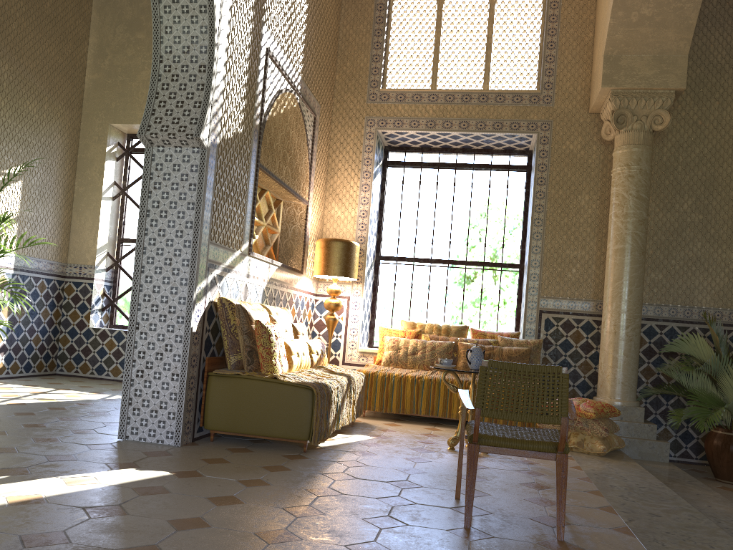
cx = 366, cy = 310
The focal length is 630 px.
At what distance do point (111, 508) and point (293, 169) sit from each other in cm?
633

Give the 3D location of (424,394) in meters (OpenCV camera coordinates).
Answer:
(0.89, 1.29, 9.71)

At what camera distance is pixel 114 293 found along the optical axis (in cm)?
1285

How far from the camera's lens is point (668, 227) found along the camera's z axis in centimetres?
1048

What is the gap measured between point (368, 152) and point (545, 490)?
7.31 metres

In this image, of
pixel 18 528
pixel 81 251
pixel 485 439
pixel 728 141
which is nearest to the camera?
pixel 18 528

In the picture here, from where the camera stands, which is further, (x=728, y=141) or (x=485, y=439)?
(x=728, y=141)

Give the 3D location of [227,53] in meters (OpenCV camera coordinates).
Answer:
(-1.52, -2.83, 6.98)

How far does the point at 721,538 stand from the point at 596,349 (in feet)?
19.6

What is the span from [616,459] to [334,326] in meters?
4.78

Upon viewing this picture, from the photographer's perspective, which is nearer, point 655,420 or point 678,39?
point 678,39

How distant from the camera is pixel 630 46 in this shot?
9566 millimetres

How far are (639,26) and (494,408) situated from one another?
7555mm

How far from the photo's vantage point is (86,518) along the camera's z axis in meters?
4.05

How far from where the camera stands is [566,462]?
4600mm

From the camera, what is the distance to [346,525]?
4.35 metres

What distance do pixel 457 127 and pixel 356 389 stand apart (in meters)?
5.27

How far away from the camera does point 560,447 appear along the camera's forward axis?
4.53 m

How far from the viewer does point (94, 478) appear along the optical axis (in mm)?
5059

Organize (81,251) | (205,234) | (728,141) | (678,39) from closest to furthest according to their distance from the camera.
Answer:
(205,234), (678,39), (728,141), (81,251)

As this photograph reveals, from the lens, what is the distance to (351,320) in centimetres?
1134

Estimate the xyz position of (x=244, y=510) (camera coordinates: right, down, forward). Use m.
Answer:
(-0.86, 1.42, 4.49)

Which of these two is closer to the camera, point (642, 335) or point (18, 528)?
point (18, 528)
